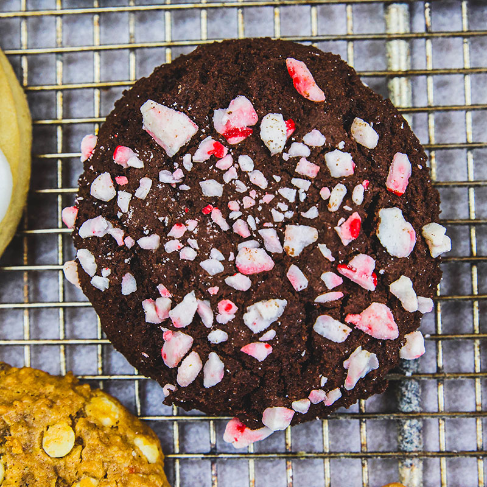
### Need depth of the red candy shard at (375, 322) from the camera. [mm] Roughly is fine.
166

### Need depth of the chocolate cookie at (256, 234) from the camera. [mm] Roughly is fine.
162

### Need depth of the white candy chunk at (167, 126) from the camera. [mm] Roughly is fine.
165

### Need depth of the point at (346, 164) from the camera. [mm] Roughly is fine.
163

